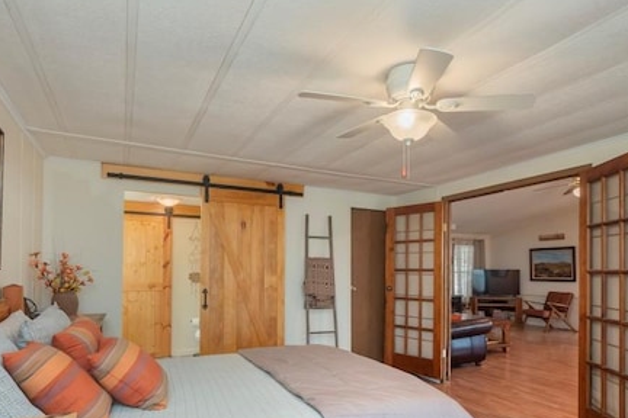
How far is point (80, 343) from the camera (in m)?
1.729
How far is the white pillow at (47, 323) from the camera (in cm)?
194.9
